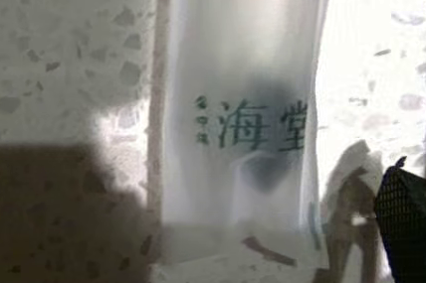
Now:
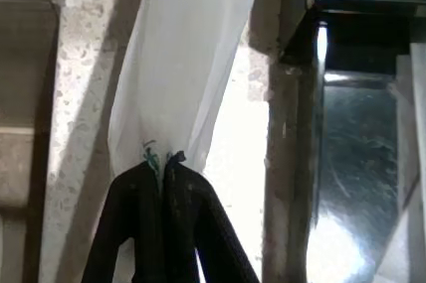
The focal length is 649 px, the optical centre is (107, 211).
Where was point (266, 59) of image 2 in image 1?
out of view
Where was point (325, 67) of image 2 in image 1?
out of view
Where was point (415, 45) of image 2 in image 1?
out of view
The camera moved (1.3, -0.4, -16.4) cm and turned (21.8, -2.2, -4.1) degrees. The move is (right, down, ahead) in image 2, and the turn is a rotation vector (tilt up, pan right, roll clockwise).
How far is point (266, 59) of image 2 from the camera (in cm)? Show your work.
Same point in image 1: out of view, so can't triangulate
Estimated depth ≈ 29.9 cm
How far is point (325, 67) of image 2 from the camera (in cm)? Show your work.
Same point in image 1: out of view, so can't triangulate
Estimated depth ≈ 29.2 cm
